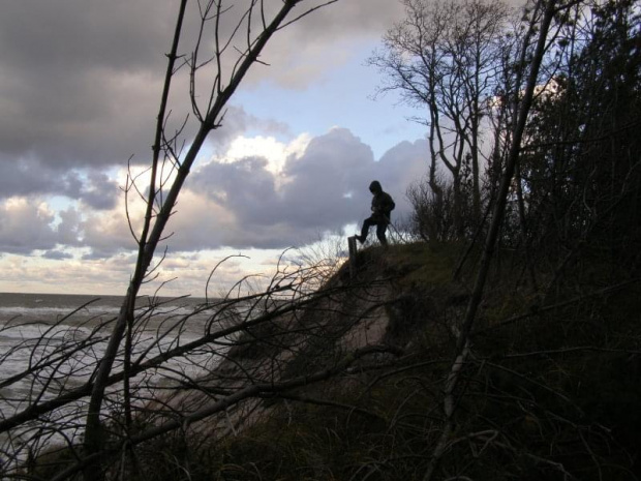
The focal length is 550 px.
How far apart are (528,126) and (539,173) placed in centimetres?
64

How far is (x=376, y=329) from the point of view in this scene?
893 centimetres

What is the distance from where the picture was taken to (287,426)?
420 centimetres

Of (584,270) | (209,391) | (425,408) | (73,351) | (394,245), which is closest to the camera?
(73,351)

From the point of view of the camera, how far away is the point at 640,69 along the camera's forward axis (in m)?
6.80

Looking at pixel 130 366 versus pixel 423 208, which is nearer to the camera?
pixel 130 366

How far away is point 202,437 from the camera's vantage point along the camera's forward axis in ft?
14.6

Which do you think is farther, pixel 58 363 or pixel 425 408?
pixel 425 408

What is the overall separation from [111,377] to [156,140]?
1.40 metres

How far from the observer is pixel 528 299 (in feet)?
20.7

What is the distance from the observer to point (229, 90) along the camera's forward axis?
9.59 feet

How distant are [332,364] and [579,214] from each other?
148 inches

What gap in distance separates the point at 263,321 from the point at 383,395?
173 centimetres

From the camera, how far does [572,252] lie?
596cm

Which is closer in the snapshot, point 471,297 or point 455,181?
point 471,297

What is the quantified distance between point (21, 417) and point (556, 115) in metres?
6.53

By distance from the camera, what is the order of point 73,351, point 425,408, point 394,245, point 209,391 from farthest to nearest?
point 394,245 > point 425,408 > point 209,391 > point 73,351

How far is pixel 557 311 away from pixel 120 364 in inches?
170

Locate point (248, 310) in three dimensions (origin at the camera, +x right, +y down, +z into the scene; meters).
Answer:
(-0.46, 0.45, 3.54)

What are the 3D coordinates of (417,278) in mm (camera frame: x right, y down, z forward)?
(1688, 668, 9680)

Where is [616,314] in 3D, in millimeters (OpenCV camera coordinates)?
(3033, 762, 5676)

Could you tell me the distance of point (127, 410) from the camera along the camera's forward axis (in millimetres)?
2963

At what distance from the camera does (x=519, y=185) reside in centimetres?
666
